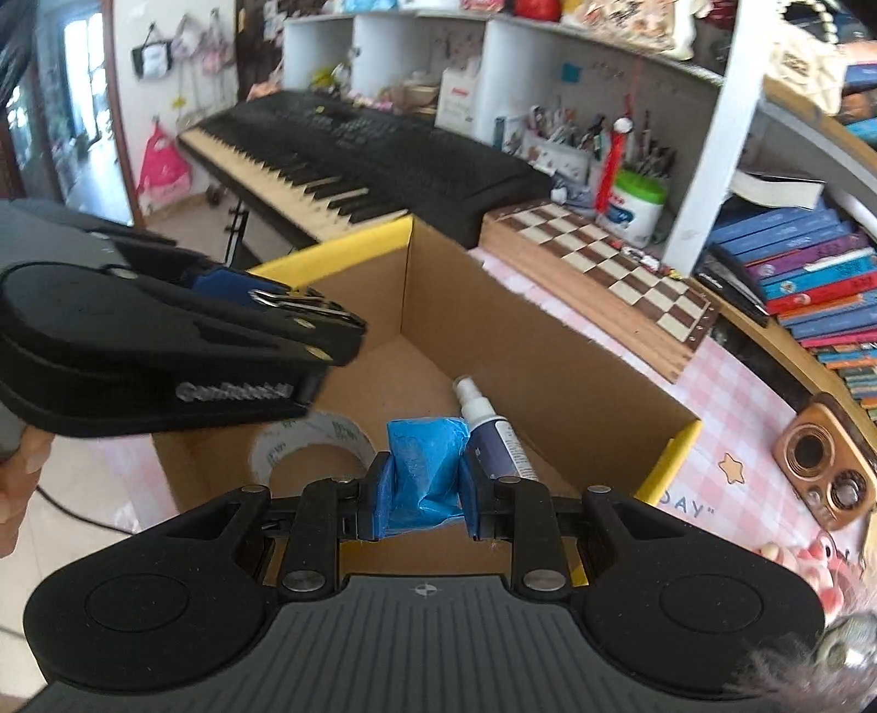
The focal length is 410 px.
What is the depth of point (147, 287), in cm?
8.7
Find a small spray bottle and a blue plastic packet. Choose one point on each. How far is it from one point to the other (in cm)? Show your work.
Small spray bottle: at (500, 454), depth ≈ 25.6 cm
Blue plastic packet: at (425, 446), depth ≈ 13.7 cm
Gap across the image ≈ 5.8 cm
Depth gap = 25.6 - 13.7 = 11.9 cm
Total distance = √(gap across the image² + depth gap²) = √(5.8² + 11.9²) = 13.2 cm
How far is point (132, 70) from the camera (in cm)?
129.1
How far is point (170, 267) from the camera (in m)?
0.14
